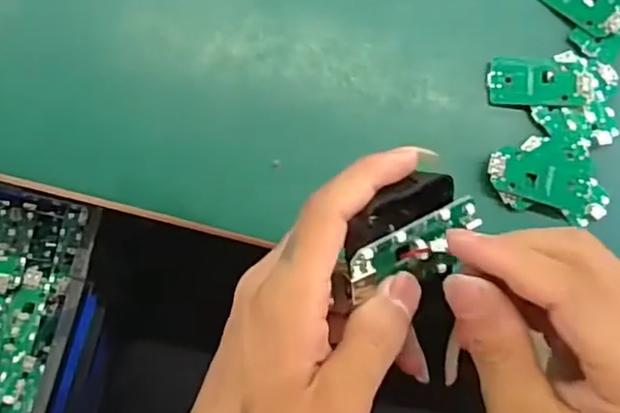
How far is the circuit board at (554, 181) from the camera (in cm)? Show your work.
Edge pixels: (486, 164), (608, 195)
Real size ≈ 8.1 cm
Size in the image = √((608 − 486)² + (195 − 164)²) = 126 px
Focal length ≈ 600 px
Distance = focal length × real size / size in the image = 600 × 8.1 / 126 = 38.6 cm
